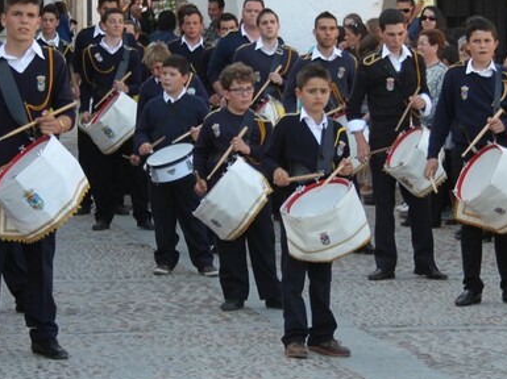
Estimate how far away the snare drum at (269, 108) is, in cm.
1404.7
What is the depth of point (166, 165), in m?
12.000
